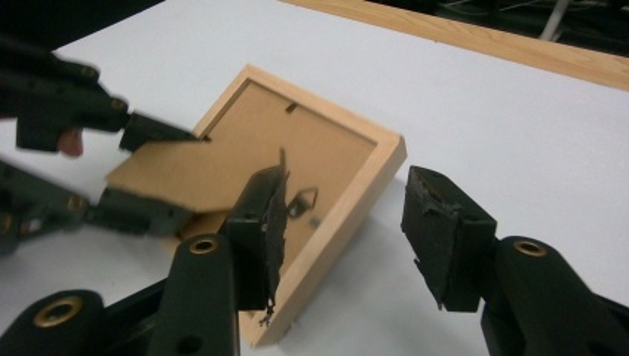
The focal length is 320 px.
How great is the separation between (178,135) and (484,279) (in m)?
0.16

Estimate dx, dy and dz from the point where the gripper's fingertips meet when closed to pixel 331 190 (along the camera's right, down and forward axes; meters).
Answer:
(0.000, 0.000, 0.050)

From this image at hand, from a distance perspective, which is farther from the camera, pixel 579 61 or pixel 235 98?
pixel 579 61

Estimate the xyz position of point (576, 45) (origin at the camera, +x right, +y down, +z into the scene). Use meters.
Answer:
(1.134, -0.573, 1.384)

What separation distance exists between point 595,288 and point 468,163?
0.325ft

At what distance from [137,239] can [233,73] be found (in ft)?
0.65

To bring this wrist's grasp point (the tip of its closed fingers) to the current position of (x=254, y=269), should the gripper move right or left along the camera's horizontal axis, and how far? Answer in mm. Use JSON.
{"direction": "left", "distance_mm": 22}

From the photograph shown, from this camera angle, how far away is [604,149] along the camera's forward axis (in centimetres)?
22.7

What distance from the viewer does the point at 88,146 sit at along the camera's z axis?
0.28 metres

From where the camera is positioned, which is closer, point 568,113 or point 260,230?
point 260,230

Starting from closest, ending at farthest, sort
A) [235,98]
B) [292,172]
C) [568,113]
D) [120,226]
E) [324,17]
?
[120,226]
[292,172]
[235,98]
[568,113]
[324,17]

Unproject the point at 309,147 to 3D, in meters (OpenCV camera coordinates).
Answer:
(-0.002, -0.016, 0.176)

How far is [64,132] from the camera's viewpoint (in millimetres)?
161

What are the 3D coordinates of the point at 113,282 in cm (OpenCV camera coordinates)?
(-12.1, 6.3, 19.4)

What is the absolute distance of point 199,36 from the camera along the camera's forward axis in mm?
399

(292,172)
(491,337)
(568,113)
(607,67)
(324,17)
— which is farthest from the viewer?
(324,17)

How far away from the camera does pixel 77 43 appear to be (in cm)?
41.7

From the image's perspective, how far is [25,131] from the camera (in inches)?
6.03

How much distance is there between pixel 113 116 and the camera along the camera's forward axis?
161mm

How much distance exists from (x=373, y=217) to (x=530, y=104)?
0.573 feet

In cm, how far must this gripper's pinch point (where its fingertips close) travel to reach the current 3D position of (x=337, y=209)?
4.0

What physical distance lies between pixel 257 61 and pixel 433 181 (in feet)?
0.99

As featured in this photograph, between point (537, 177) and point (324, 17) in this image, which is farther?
point (324, 17)

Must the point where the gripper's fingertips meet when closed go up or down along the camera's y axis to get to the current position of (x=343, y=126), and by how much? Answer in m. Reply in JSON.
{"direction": "up", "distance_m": 0.034}

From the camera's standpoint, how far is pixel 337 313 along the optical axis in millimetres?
171

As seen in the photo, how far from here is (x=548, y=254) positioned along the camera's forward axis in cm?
6.5

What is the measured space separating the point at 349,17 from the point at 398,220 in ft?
1.12
